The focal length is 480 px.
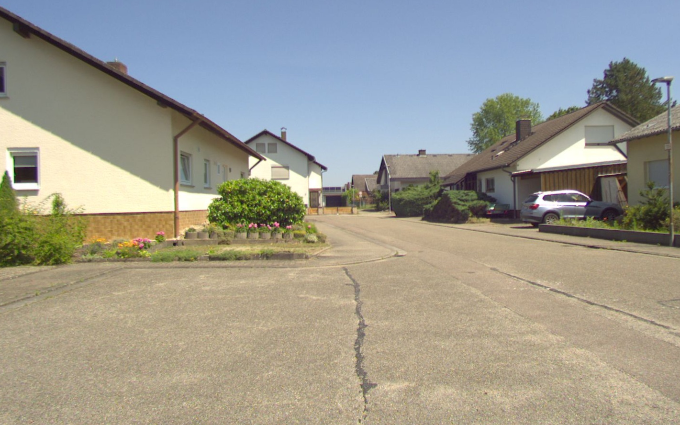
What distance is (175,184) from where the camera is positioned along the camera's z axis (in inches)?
616

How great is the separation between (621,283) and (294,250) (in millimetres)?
8957

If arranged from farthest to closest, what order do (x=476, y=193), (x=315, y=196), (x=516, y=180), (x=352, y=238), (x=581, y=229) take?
(x=315, y=196) → (x=476, y=193) → (x=516, y=180) → (x=352, y=238) → (x=581, y=229)

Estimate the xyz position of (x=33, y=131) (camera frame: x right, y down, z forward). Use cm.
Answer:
(-962, -248, 1544)

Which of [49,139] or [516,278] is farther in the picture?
[49,139]

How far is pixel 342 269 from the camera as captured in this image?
36.4ft

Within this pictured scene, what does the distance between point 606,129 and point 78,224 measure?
28.1m

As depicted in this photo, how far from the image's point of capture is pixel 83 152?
50.8 feet

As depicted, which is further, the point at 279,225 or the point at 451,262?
the point at 279,225

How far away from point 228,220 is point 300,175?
38.5 meters

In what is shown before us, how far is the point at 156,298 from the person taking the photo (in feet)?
51.0

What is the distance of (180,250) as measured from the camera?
1453 cm

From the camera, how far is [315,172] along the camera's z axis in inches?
2357

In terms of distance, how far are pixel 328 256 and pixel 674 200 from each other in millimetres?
12271

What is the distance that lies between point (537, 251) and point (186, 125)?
1233 centimetres

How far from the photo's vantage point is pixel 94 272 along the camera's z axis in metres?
11.0

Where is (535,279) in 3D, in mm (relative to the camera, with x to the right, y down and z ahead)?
(3663, 1225, 8815)

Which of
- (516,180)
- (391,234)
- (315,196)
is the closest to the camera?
(391,234)

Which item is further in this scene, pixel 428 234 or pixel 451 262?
pixel 428 234

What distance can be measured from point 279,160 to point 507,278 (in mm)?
47077

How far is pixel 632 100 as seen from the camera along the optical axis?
52.2m

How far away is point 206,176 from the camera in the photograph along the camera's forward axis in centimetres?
2015

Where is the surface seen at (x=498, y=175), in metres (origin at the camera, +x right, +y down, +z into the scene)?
(10.60, -2.42, 31.29)
